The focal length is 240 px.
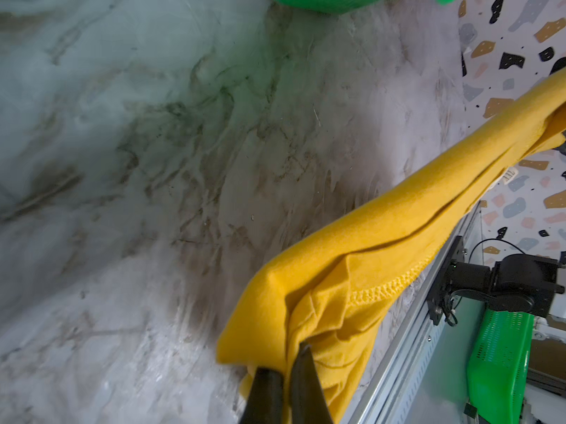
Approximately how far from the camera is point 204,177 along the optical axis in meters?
0.153

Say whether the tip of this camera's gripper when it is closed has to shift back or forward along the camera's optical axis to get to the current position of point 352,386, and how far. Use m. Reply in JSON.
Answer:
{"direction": "forward", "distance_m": 0.032}

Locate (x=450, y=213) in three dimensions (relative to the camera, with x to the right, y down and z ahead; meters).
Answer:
(0.085, 0.001, 0.118)

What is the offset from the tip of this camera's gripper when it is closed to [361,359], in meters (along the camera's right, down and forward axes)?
(0.041, 0.024, 0.035)

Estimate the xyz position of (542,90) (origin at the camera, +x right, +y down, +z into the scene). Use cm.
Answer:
(14.0, -6.2, 12.6)

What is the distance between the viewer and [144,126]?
0.131m

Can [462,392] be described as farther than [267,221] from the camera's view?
Yes

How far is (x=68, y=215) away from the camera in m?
0.112

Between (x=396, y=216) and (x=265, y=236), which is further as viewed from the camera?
(x=265, y=236)

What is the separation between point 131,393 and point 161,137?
0.133 meters

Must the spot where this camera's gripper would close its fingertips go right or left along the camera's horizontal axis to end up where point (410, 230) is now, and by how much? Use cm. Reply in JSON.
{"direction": "right", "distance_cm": 5.7}

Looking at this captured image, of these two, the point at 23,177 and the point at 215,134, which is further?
the point at 215,134

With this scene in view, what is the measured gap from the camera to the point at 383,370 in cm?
31.7

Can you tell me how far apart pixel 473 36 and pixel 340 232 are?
683 millimetres

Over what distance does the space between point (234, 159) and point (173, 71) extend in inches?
2.24

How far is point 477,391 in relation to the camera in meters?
0.584

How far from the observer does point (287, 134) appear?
0.195 m

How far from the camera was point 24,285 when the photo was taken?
0.341 feet

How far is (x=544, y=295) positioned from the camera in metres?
0.345

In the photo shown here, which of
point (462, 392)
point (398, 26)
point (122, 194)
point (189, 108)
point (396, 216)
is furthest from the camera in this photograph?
point (462, 392)

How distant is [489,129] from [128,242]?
19.2cm

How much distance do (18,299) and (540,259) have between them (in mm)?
601

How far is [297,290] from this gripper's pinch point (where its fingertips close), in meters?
0.024

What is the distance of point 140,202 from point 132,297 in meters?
0.048

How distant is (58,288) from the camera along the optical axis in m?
0.110

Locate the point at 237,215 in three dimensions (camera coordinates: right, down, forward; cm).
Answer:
(-3.2, 0.2, 16.8)

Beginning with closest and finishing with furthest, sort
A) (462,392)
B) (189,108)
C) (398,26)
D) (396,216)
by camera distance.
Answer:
(396,216) < (189,108) < (398,26) < (462,392)
